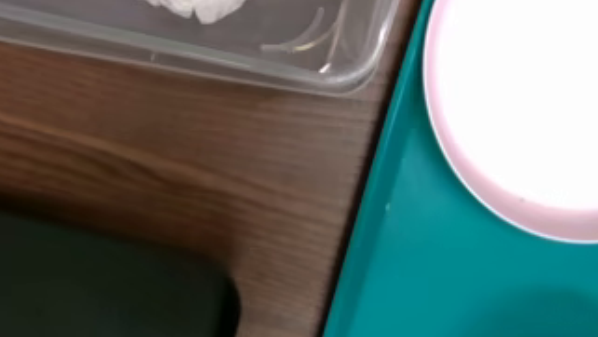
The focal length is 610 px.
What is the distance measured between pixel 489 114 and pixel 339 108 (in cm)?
8.1

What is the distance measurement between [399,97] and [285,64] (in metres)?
0.06

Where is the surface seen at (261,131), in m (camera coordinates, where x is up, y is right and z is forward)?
(0.020, -0.020, 0.333)

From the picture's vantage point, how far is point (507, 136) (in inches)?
13.05

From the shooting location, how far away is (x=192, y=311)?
33.6 cm

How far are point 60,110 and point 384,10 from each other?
0.18 m

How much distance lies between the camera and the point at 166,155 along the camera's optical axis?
33.2cm

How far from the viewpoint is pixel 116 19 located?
12.73 inches

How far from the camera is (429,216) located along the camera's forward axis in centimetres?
33.7

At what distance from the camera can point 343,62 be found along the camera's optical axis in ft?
1.08

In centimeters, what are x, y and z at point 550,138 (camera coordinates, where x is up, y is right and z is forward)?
(1.6, 13.9, 33.3)

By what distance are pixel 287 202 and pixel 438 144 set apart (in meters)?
0.09

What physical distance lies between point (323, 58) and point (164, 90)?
0.282 feet

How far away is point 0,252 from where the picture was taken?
1.081 feet

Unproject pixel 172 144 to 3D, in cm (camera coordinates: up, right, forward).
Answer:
(1.2, -6.8, 33.2)

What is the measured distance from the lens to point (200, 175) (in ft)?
1.09

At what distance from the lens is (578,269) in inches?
13.45

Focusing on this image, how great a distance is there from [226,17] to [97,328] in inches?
7.25
